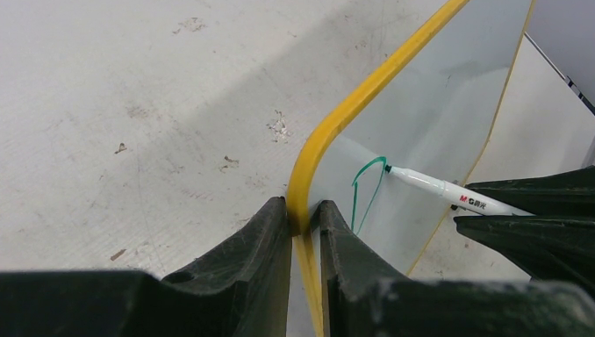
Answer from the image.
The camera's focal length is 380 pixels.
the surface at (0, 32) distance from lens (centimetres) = 33.5
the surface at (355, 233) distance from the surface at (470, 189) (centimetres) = 6.9
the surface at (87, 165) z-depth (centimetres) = 32.5
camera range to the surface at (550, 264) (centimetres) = 19.3
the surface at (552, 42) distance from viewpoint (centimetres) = 69.8
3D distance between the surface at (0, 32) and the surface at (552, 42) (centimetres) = 84.0
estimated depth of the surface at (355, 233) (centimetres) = 20.3
